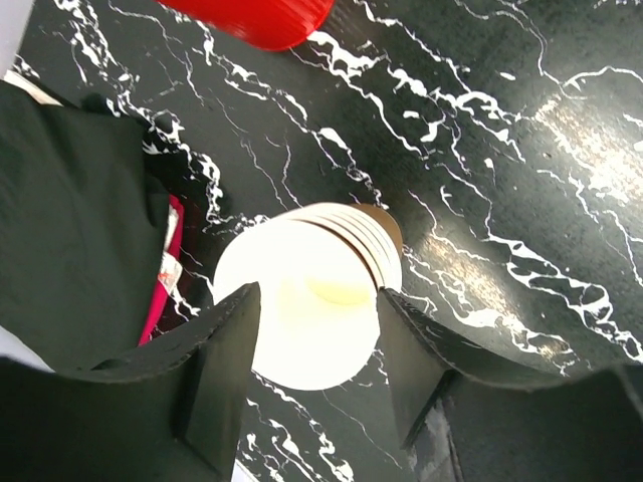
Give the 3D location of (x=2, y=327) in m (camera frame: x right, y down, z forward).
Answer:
(-0.375, 0.097, 0.453)

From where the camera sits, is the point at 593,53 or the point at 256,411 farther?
the point at 256,411

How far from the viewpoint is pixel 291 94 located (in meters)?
0.33

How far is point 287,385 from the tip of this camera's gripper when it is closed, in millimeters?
76

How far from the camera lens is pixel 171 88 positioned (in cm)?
36.6

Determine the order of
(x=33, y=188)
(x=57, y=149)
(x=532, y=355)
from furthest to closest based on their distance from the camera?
(x=33, y=188), (x=57, y=149), (x=532, y=355)

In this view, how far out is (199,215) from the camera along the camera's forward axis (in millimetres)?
387

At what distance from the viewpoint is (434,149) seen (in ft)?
0.97

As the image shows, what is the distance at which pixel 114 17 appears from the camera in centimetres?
37.0

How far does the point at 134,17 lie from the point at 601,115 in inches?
15.61

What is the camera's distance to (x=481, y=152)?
0.940 feet

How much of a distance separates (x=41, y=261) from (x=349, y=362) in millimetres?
367

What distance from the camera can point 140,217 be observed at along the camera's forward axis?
1.088ft

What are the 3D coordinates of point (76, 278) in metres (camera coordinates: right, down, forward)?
(-0.243, 0.034, 0.383)

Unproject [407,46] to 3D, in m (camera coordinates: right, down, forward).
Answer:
(0.062, -0.146, 0.287)

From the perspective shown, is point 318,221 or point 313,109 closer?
point 318,221

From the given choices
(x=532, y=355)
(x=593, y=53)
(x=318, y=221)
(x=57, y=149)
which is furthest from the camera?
(x=57, y=149)

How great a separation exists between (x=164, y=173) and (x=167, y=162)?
0.47 inches

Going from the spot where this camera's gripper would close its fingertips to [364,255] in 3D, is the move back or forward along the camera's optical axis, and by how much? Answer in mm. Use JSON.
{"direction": "forward", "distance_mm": 38}

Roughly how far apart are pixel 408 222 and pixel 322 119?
11.0cm

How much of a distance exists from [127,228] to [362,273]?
0.797 ft

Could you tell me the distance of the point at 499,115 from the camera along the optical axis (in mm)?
277

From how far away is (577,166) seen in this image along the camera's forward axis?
0.27 meters

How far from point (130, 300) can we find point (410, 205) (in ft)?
0.88

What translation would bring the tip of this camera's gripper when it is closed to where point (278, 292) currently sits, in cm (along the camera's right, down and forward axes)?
(-2.4, 0.9, 8.0)

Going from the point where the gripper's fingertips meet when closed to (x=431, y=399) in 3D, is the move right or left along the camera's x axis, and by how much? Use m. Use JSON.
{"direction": "right", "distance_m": 0.024}

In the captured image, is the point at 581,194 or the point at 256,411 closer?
the point at 581,194
